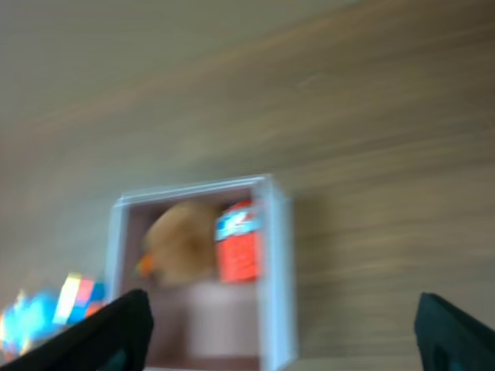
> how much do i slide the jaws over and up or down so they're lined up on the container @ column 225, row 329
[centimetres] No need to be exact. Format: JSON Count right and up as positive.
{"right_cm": -7, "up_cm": -27}
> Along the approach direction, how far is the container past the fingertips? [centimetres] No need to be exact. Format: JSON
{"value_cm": 23}
